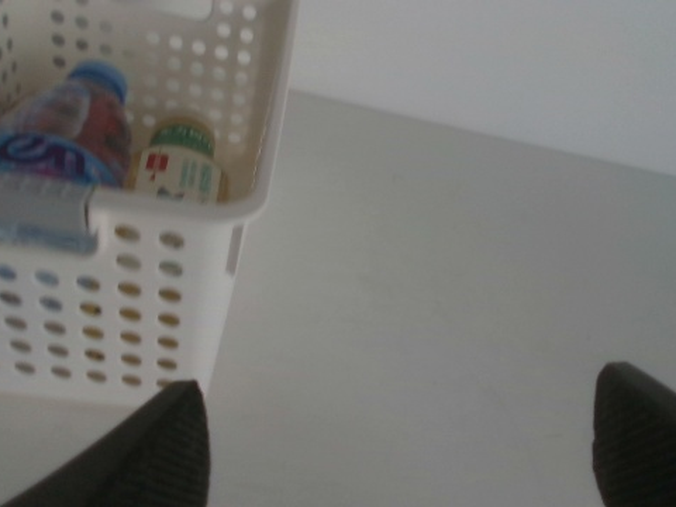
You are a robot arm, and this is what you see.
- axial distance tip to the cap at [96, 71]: 300 mm
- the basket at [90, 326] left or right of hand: left
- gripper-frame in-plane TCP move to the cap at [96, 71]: left: 178 mm; up: 37 mm
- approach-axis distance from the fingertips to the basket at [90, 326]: 141 mm
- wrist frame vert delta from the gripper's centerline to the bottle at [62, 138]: up: 13 mm
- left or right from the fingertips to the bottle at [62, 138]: left
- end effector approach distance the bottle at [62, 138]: 210 mm
